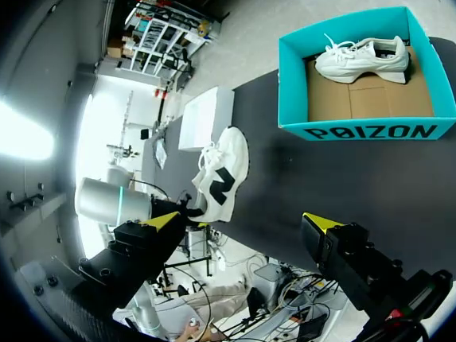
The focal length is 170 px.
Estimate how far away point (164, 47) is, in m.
3.321
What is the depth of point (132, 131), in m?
3.707
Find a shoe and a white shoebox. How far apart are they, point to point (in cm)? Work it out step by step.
Shoe: pixel (224, 161), depth ≈ 45.5 cm
White shoebox: pixel (208, 114), depth ≈ 92.8 cm
Difference in the image plane ≈ 29.6 cm
Depth difference = 92.8 - 45.5 = 47.3 cm
Total distance = √(difference in the image plane² + depth difference²) = √(29.6² + 47.3²) = 55.8 cm
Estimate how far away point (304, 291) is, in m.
0.894
